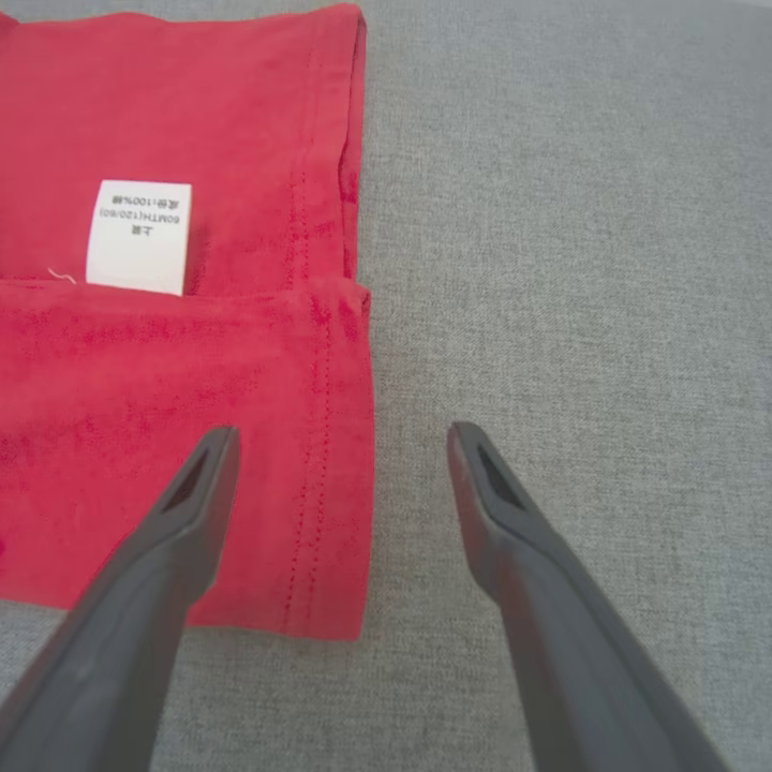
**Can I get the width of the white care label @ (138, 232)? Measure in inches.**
approx. 1.2 in

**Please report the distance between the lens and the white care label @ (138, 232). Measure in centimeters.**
approx. 15.7 cm

